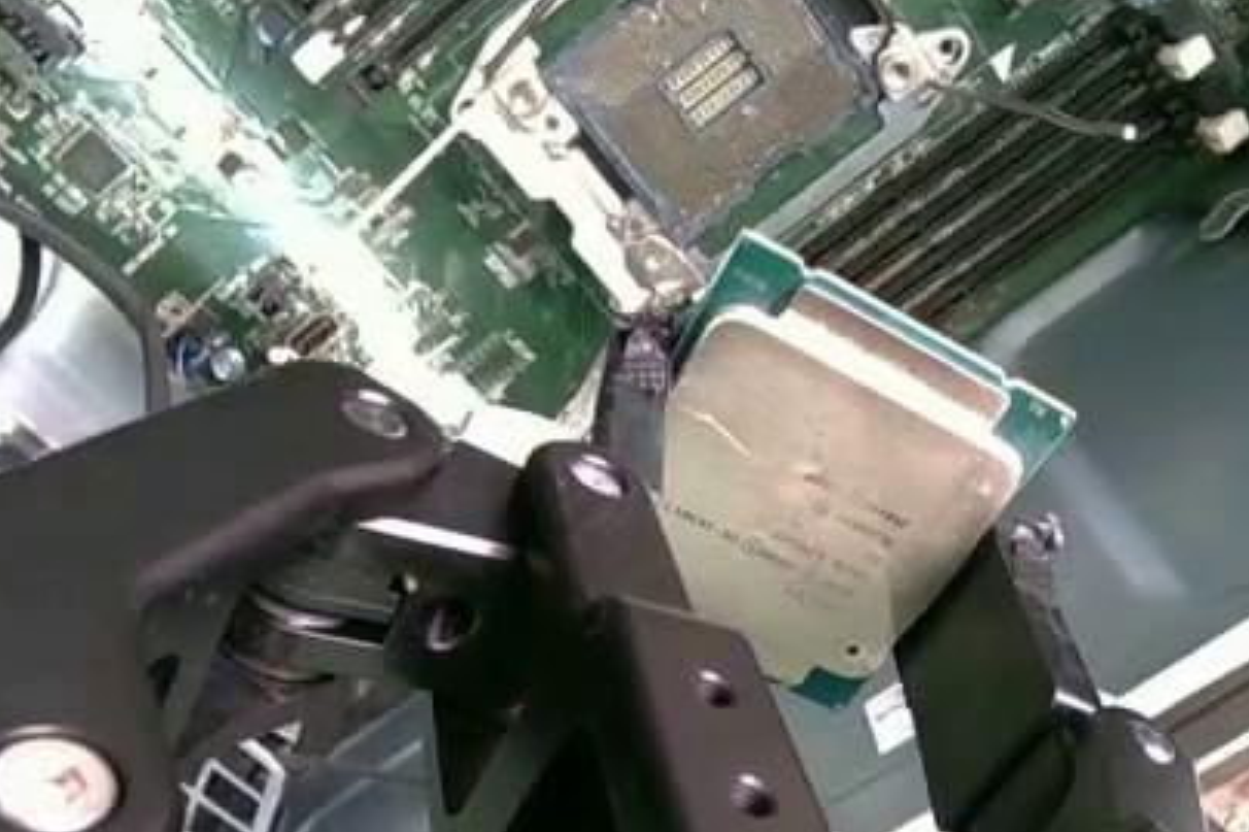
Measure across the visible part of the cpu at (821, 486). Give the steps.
Physical span ≈ 4.2 cm
Edges: (667, 399), (960, 565)
Span in the image = √((960 - 667)² + (565 - 399)²) = 337 px
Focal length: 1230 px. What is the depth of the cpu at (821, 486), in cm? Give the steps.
Distance from the camera = focal length · physical span / span in the image = 1230 · 4.2 / 337 = 15.3 cm
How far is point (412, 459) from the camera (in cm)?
10.6
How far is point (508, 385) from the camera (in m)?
0.310
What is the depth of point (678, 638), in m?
0.093
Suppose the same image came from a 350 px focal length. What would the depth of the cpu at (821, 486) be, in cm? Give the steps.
Distance from the camera = focal length · physical span / span in the image = 350 · 4.2 / 337 = 4.4 cm
